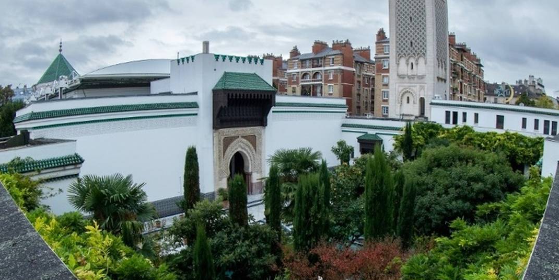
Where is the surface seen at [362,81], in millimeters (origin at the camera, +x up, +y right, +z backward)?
(4235, 5998, -34949)

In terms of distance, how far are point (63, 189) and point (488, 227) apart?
826 cm

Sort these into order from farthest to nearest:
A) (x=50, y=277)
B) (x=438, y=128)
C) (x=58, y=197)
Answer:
(x=438, y=128), (x=58, y=197), (x=50, y=277)

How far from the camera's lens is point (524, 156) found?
717 inches

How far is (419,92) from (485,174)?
564 inches

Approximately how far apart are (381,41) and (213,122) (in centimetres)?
1746

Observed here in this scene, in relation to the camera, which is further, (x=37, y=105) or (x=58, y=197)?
(x=37, y=105)

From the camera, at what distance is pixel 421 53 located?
83.6 ft

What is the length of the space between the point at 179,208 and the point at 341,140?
10.5 metres

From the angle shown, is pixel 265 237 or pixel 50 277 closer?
pixel 50 277

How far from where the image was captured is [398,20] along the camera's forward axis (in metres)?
26.1

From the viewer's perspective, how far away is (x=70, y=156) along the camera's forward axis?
10.5 metres

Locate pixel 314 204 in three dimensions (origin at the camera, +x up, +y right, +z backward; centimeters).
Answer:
(-139, 75, -1033)

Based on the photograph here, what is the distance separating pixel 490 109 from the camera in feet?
68.2

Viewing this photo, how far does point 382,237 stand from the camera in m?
10.5

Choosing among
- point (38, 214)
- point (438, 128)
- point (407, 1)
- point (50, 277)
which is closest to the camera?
point (50, 277)

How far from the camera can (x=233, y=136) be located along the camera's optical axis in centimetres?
1829

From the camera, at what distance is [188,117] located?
17019mm

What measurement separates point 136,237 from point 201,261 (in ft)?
3.90

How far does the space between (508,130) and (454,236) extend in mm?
15562

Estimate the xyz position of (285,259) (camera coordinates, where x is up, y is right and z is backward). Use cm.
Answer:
(-251, 13, -1009)

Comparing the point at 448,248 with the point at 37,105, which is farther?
the point at 37,105

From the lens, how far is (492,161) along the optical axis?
12.4 metres
